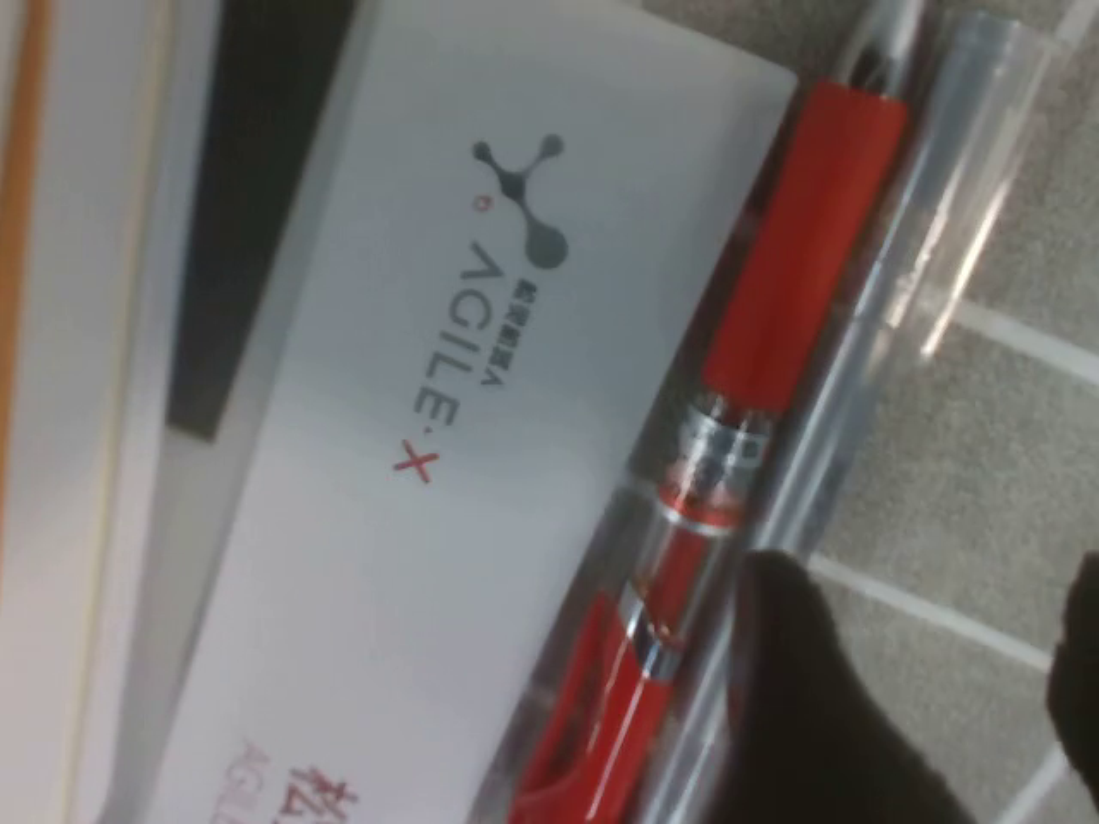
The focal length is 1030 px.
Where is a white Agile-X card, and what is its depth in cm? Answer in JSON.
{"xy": [466, 430], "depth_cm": 15.1}
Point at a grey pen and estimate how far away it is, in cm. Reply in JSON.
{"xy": [893, 292], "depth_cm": 13.4}
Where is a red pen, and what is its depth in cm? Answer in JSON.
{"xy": [783, 292], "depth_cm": 13.3}
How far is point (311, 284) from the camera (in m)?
0.147
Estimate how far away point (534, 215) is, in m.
0.138
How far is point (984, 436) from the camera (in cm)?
13.8
